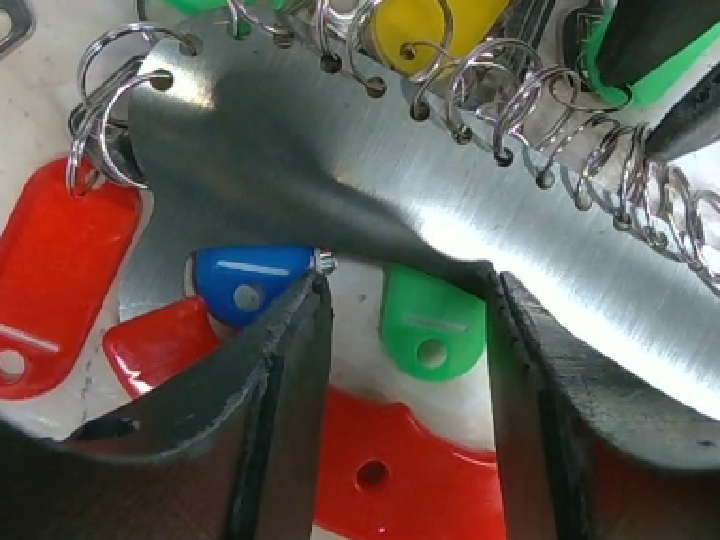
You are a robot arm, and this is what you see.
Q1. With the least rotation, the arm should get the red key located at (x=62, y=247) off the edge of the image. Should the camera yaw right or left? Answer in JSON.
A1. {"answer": "right"}

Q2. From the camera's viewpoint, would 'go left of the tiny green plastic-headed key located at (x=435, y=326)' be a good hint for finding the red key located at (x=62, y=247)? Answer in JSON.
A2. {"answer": "yes"}

